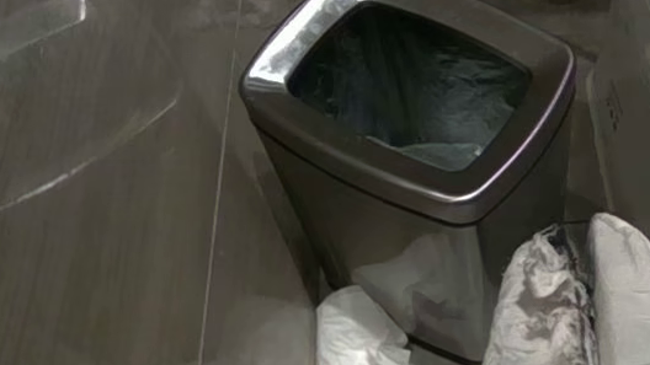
Based on this photo, what's the distance between the surface at 40,22 and the surface at 48,124?
Options: 121 mm | 33 mm | 78 mm | 51 mm
51 mm

Tell me the distance from the camera to the surface at 220,51.
Options: 2270 mm | 1272 mm | 713 mm
713 mm

Are the camera and the surface at 430,139 more than 2000 mm apart?
Options: No | Yes
No

Please estimate how far the surface at 220,51 lies from the surface at 86,350.
Options: 731 mm | 337 mm | 155 mm | 71 mm
337 mm

what depth is the surface at 265,226 at
Options: 452 mm | 761 mm | 268 mm | 159 mm
761 mm

distance from camera to the surface at 86,350?
Options: 633 mm | 438 mm | 913 mm
438 mm

How far from the camera would you say the surface at 40,22 is?
Options: 452 mm | 99 mm | 212 mm
452 mm

600 mm — is the surface at 48,124 closer than that to the camera?
Options: No | Yes
Yes

